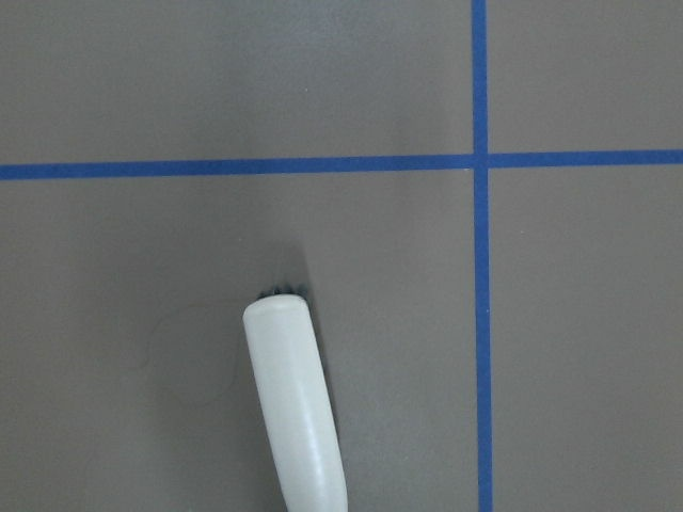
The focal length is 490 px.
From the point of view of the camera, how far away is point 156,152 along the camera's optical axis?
32.5cm

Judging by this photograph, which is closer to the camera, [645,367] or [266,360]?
[266,360]

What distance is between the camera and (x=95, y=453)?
33.4 cm

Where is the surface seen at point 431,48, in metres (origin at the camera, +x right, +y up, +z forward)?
(0.059, 0.137, 0.328)

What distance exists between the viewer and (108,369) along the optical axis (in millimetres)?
331

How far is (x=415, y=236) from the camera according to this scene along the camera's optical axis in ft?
1.097

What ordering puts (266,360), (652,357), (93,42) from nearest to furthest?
(266,360) < (93,42) < (652,357)

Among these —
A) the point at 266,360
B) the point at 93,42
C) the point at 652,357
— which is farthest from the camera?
the point at 652,357

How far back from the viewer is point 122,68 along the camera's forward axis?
32.1cm

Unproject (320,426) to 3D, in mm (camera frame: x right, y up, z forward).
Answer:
(-13, -99, 285)

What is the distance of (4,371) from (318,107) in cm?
27.4

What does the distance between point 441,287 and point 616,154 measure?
0.151 m

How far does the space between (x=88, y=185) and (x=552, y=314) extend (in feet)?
1.064

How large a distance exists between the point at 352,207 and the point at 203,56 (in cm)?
13.9

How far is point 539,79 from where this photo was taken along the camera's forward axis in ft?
1.090

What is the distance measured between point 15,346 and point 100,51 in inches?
7.98

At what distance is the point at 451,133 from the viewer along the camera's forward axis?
0.332m

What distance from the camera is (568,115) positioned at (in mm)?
334

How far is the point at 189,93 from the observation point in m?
0.324

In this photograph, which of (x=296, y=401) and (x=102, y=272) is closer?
(x=296, y=401)

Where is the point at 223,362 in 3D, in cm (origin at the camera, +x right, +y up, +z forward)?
(-8.1, -7.3, 33.4)

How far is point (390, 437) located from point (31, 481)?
0.806ft

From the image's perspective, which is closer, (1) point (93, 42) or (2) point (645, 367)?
(1) point (93, 42)
